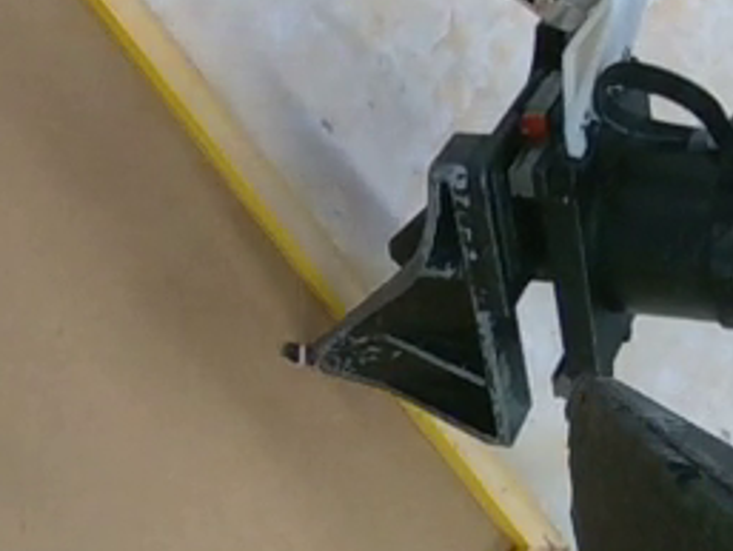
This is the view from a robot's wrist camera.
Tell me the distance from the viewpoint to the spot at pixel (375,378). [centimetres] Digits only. 42.2
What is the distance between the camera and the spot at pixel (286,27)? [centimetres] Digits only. 49.2
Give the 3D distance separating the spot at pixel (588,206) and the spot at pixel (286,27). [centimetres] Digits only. 17.9
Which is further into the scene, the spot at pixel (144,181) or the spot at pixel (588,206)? spot at pixel (144,181)
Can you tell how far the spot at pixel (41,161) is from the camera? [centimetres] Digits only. 41.0
